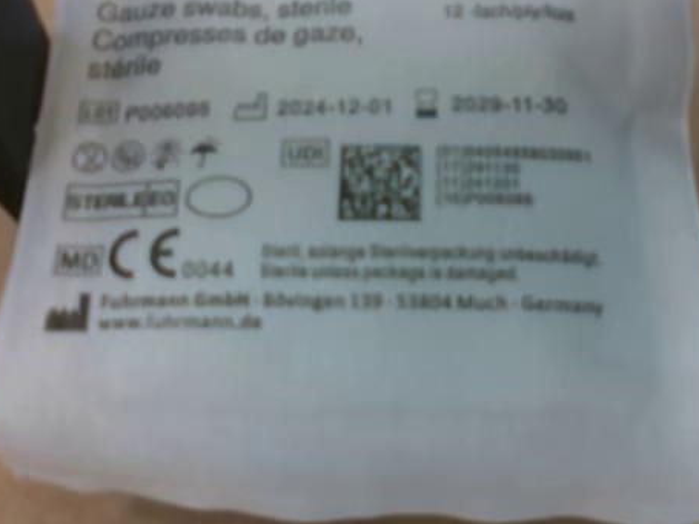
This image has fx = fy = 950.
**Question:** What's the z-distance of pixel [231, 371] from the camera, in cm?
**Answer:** 9.0 centimetres

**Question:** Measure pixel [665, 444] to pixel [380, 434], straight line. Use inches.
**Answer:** 1.1 inches

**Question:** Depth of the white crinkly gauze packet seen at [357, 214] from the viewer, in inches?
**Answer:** 3.7 inches

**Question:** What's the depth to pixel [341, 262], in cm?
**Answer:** 9.2 centimetres

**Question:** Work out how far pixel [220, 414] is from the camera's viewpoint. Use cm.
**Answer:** 8.9 centimetres

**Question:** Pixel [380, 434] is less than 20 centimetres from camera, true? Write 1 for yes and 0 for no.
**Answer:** 1

